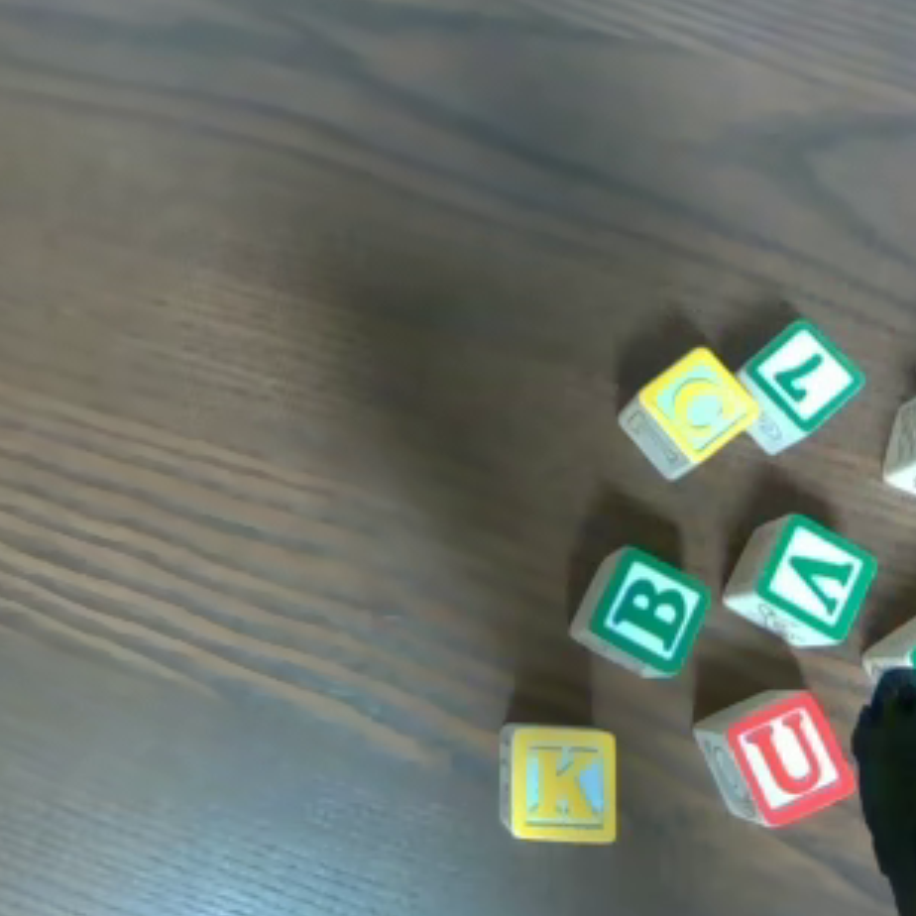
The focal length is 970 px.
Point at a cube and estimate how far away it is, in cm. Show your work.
Location: (783, 774)
Opposite edges: (717, 788), (832, 731)
Span in pixels = sqrt((832 - 717)^2 + (788 - 731)^2) = 128 px
True span: about 3.9 cm
Distance = focal length * true span / span in pixels = 970 * 3.9 / 128 = 29.6 cm
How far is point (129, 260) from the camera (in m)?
0.360
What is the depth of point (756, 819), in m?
0.282
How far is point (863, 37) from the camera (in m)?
0.393
